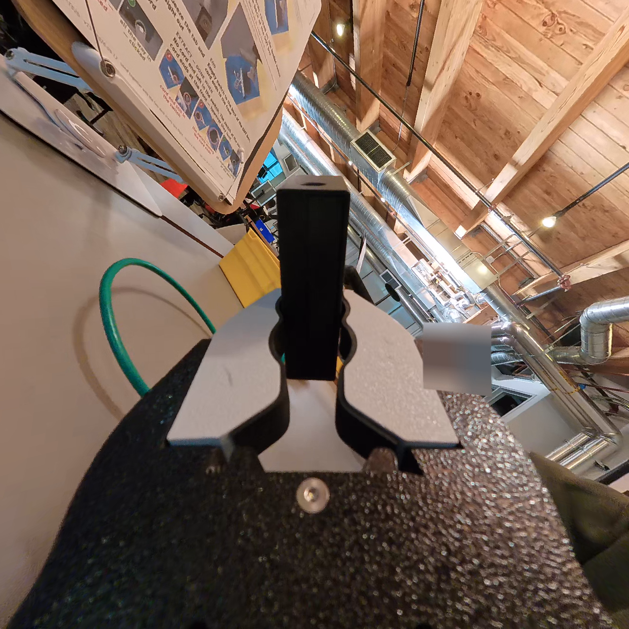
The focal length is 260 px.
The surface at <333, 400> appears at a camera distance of 67 cm.
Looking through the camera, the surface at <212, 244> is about 64 cm away.
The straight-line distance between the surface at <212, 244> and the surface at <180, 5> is 41 cm.
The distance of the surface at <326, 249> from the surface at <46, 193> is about 28 cm.
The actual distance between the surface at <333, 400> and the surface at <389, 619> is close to 66 cm.
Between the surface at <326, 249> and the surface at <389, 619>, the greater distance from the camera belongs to the surface at <326, 249>.
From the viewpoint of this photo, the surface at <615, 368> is 294 cm away.
